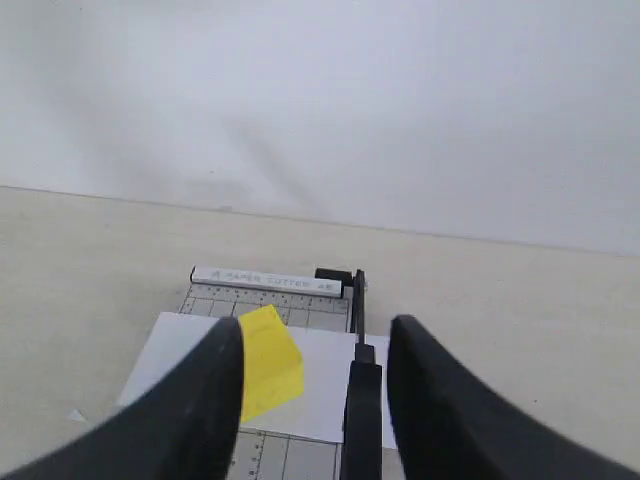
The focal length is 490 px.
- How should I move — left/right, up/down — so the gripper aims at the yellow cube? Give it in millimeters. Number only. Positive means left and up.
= (+32, -175)
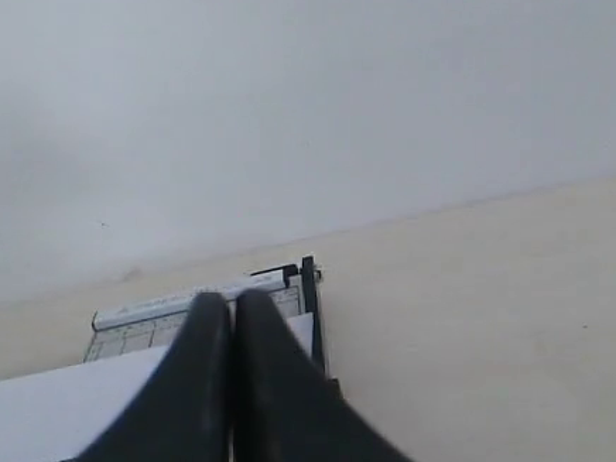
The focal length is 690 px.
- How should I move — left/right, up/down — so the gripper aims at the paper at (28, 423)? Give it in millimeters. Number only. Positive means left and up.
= (+137, -269)
